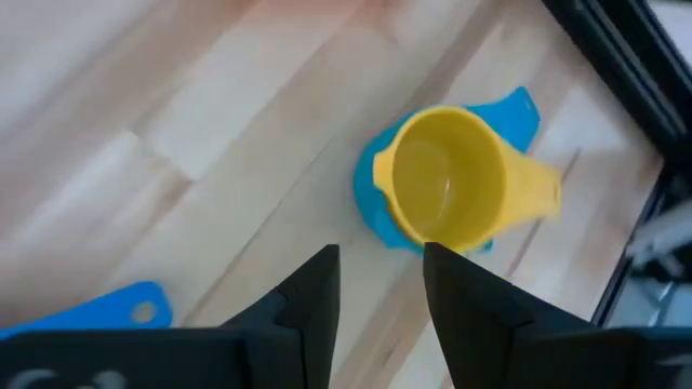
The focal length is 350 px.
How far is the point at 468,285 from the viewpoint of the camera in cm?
7.5

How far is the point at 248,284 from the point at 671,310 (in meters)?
0.398

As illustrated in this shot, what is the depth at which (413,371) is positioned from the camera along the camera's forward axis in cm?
24.1

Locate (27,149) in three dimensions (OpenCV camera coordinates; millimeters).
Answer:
(-155, -23, 167)

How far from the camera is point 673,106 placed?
0.331 metres

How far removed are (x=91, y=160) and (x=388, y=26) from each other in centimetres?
20.1

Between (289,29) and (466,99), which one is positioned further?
(466,99)

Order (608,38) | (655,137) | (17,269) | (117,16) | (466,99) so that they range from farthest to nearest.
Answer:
(655,137) > (608,38) > (466,99) > (117,16) > (17,269)

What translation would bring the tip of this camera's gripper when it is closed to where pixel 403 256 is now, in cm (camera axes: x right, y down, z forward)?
(2.8, 2.1, 13.2)

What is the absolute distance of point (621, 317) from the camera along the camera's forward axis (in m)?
0.312

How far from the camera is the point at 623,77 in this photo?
31.4cm

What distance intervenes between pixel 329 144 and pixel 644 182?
0.332 metres

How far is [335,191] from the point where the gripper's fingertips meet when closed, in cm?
12.0

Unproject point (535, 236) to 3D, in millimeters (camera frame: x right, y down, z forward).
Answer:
(155, 32, 289)

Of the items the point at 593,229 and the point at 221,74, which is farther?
the point at 593,229

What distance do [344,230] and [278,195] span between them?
4.8 centimetres

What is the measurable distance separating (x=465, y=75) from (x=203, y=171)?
0.203 m

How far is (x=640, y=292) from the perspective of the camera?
324mm

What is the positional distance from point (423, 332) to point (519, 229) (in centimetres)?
11.6

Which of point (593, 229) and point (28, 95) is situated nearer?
point (28, 95)

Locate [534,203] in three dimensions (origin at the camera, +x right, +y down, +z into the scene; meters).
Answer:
(0.113, 0.003, 0.213)

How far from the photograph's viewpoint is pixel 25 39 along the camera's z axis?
0.556 ft

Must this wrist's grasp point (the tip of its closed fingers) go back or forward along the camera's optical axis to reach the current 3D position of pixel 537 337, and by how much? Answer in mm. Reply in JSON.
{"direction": "back", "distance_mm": 56}

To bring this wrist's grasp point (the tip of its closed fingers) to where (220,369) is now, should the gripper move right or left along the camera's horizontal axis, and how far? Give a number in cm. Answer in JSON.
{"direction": "left", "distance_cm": 2.3}

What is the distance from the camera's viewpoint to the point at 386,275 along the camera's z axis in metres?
0.236

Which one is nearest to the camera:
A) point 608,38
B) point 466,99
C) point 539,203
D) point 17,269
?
point 17,269

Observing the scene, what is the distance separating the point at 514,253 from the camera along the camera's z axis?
27.9 centimetres
